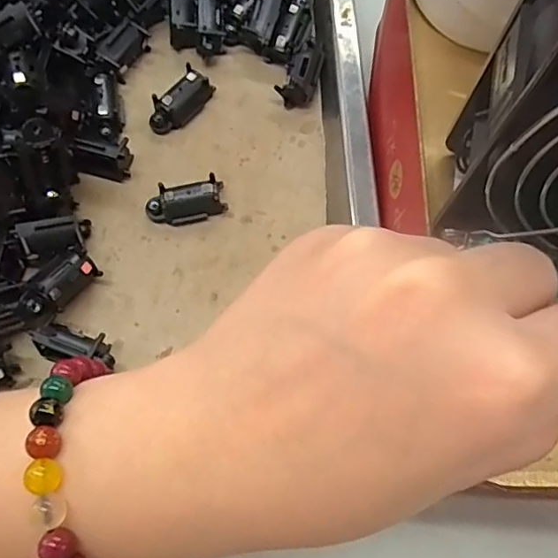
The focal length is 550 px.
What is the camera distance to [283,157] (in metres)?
0.273

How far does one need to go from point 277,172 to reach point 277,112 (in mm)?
34

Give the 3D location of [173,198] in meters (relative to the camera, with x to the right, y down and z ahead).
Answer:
(-0.047, -0.036, 0.248)

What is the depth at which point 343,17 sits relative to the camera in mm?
275

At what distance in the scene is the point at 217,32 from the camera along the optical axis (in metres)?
0.278

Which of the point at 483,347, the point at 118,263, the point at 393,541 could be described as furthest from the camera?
the point at 118,263

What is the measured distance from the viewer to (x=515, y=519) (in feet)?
0.731

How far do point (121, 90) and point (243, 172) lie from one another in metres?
0.079

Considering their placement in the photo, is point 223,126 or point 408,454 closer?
point 408,454

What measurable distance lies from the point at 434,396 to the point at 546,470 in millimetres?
90

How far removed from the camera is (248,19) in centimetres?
28.1

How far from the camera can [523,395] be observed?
102mm

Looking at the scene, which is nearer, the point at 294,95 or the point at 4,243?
the point at 4,243

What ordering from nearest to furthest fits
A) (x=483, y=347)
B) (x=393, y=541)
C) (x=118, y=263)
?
1. (x=483, y=347)
2. (x=393, y=541)
3. (x=118, y=263)

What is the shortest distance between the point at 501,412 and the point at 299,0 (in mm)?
246

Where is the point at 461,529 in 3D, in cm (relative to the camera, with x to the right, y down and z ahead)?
(7.3, 10.0, 22.1)

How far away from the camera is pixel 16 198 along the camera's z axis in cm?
22.9

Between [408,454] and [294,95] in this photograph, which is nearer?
[408,454]

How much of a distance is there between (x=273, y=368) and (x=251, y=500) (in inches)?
1.16

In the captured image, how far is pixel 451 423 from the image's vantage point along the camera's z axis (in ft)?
0.346

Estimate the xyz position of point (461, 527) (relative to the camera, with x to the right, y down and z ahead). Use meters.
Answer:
(0.073, 0.099, 0.221)

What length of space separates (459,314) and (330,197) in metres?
0.160

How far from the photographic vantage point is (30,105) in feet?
0.751
